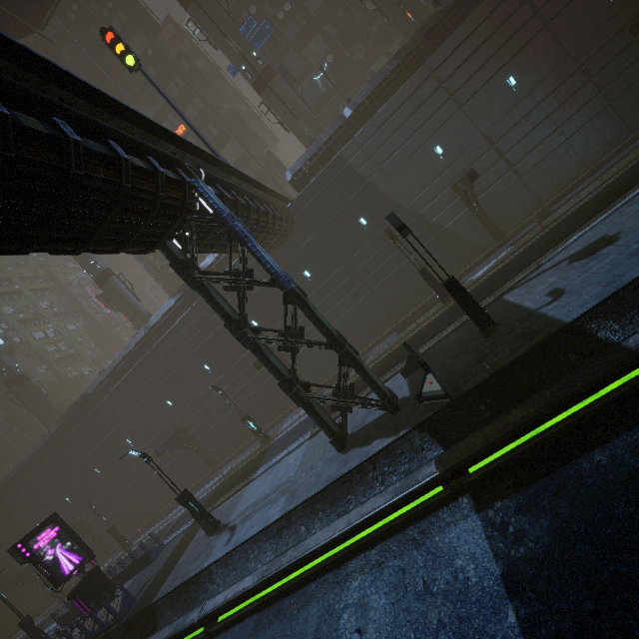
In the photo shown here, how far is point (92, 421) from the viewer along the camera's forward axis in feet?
103

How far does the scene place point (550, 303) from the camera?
10.2 m

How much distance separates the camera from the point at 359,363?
11695 mm

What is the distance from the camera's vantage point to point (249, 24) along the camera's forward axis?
26.8 metres

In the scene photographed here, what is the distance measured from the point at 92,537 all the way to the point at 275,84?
47.8 meters

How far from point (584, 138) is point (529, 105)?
3.97 metres

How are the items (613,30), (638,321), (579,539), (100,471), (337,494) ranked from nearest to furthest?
1. (579,539)
2. (638,321)
3. (337,494)
4. (613,30)
5. (100,471)

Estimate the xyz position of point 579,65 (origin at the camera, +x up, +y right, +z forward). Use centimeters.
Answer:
(1520, 1556, 1911)

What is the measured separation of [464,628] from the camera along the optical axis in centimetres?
561

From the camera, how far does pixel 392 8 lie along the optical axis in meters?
23.7

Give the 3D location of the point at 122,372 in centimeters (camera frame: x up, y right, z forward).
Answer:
(-508, -1874, 3036)

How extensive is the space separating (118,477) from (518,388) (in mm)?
37565

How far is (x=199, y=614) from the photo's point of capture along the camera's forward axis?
1100 cm

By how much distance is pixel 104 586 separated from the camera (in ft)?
58.0

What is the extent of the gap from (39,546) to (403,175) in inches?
1205

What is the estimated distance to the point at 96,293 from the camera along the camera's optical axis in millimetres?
70062

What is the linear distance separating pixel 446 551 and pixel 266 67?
32675 mm

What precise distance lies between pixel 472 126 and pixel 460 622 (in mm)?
24558

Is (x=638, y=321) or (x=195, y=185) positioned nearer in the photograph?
(x=638, y=321)

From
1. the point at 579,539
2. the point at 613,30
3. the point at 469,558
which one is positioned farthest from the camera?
the point at 613,30

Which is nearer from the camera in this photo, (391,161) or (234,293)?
(391,161)

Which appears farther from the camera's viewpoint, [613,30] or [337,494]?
[613,30]

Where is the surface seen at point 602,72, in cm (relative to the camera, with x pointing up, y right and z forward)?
(1459, 1671, 1886)
